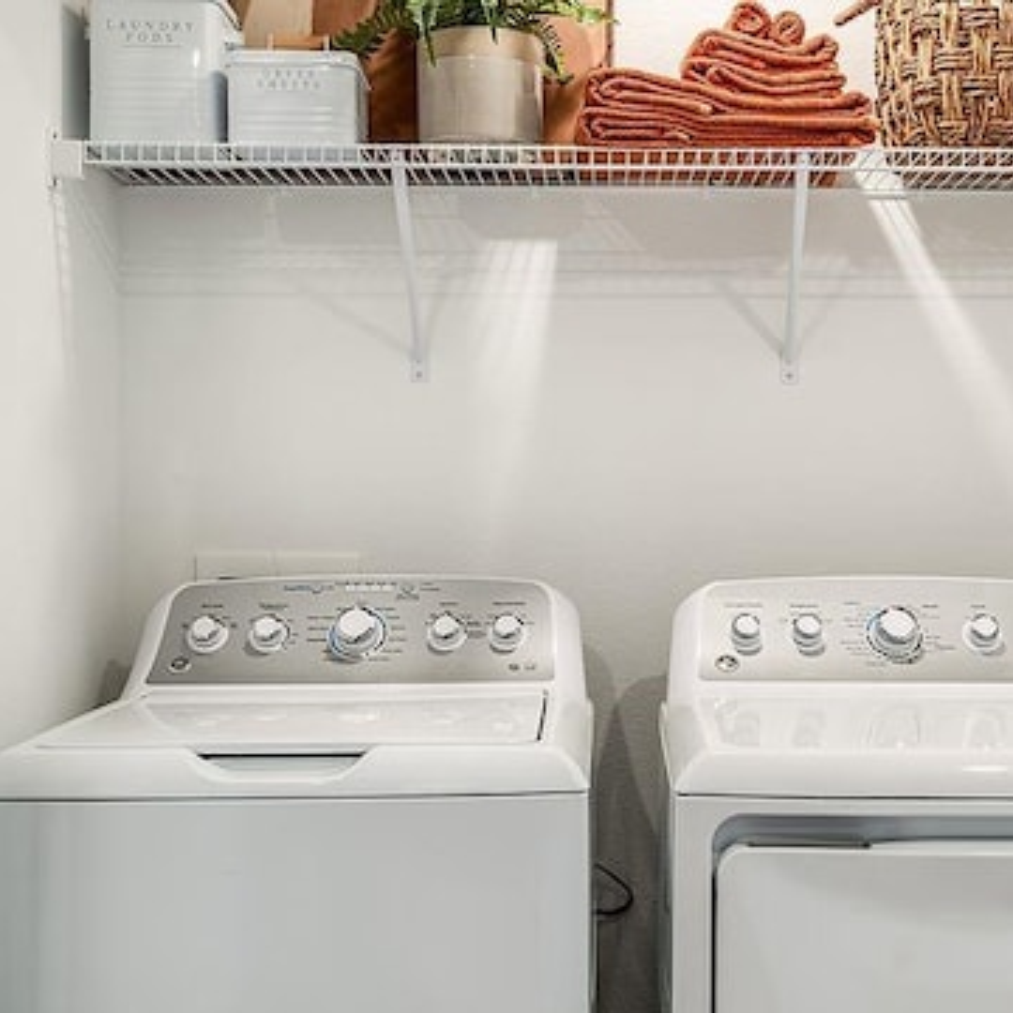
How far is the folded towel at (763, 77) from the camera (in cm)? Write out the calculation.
Endpoints: (681, 74), (846, 84)
Actual span ≈ 22.2 cm
Apparent span = √((846 - 681)² + (84 - 74)²) = 165 px
Focal length ≈ 1360 px
Distance from the camera = focal length × actual span / apparent span = 1360 × 22.2 / 165 = 183.0 cm
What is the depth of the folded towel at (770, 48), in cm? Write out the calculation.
Endpoints: (688, 49), (838, 55)
Actual span ≈ 20.3 cm
Apparent span = √((838 - 688)² + (55 - 49)²) = 150 px
Distance from the camera = focal length × actual span / apparent span = 1360 × 20.3 / 150 = 184.1 cm
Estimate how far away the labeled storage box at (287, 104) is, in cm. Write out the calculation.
Endpoints: (226, 104), (367, 104)
Actual span ≈ 18.5 cm
Apparent span = 367 - 226 = 141 px
Distance from the camera = focal length × actual span / apparent span = 1360 × 18.5 / 141 = 178.4 cm
